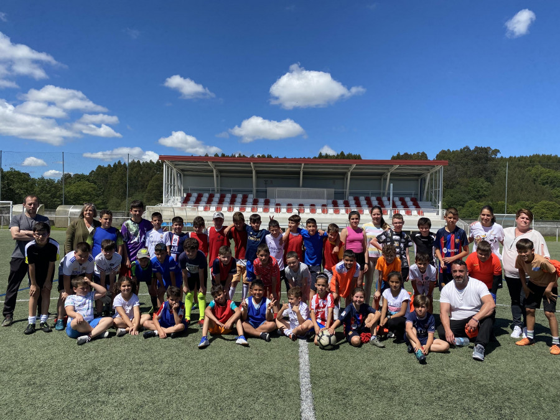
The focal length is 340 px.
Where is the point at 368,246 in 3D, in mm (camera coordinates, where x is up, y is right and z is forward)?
(-623, 1493, 5832)

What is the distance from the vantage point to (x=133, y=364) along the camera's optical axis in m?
3.73

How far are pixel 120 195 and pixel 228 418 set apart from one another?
2998 cm

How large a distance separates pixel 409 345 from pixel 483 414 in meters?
1.39

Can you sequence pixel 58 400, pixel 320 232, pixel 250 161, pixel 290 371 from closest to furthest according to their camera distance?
pixel 58 400 < pixel 290 371 < pixel 320 232 < pixel 250 161

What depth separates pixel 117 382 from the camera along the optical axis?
3.33 m

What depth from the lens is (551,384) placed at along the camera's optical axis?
11.1 feet

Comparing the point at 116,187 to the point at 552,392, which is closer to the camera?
the point at 552,392

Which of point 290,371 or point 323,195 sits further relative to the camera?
point 323,195

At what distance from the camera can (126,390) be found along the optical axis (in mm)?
3191

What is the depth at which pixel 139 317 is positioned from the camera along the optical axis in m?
4.72

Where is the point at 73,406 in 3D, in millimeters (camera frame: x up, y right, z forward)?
(-1671, -1758, 2922)

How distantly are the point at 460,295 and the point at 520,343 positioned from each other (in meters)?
0.94

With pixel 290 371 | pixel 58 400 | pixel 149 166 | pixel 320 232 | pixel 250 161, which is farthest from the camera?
pixel 149 166

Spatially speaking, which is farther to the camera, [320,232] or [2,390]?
[320,232]

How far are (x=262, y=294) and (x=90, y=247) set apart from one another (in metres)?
2.53

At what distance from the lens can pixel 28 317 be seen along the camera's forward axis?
15.9ft

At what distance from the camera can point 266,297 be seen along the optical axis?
16.6ft

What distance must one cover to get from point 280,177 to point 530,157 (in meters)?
58.5

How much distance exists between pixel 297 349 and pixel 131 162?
29012mm

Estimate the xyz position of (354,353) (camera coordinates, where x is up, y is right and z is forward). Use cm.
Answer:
(-173, 90, 415)

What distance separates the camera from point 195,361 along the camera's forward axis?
3.82 m

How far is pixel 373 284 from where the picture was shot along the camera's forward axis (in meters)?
8.62
